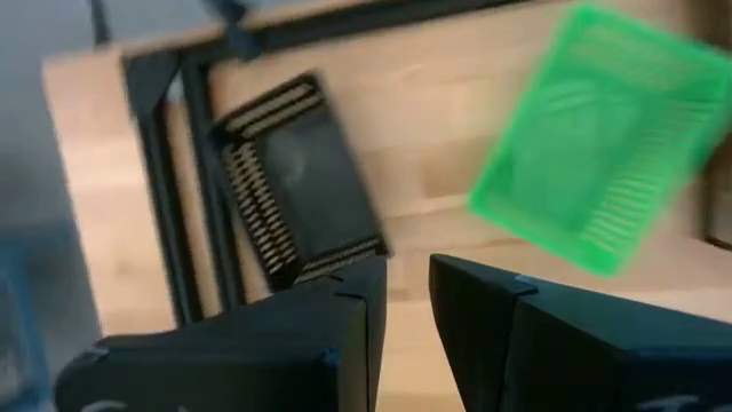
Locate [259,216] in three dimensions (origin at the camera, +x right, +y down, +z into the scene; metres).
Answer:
(-0.097, 0.008, 0.328)

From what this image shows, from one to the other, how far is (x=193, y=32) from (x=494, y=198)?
294 millimetres

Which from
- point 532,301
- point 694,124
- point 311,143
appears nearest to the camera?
point 532,301

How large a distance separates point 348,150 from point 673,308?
29.0 centimetres

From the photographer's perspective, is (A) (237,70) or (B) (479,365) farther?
(A) (237,70)

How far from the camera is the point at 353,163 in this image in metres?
0.31

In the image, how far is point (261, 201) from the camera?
335mm

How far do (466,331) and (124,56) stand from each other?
0.39 m

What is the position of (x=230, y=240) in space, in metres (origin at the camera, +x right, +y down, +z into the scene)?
(-0.134, 0.032, 0.357)

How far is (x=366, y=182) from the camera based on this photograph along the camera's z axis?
327 millimetres

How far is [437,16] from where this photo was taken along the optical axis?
0.941 feet

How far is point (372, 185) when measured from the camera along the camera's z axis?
1.075 feet

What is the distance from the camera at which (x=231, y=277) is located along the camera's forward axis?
1.180 ft

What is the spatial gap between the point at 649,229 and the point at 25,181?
4.938 feet

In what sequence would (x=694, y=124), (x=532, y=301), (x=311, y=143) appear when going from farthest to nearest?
1. (x=311, y=143)
2. (x=694, y=124)
3. (x=532, y=301)

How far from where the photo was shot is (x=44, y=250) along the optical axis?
113.3 centimetres

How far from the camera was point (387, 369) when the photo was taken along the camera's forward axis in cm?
35.3

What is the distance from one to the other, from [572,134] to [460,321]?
10.18 inches

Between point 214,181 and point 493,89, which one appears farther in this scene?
point 214,181

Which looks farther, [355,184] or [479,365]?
[355,184]

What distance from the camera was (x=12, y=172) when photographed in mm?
1111

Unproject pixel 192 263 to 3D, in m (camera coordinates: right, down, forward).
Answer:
(-0.176, 0.056, 0.369)

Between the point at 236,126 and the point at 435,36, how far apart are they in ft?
0.60
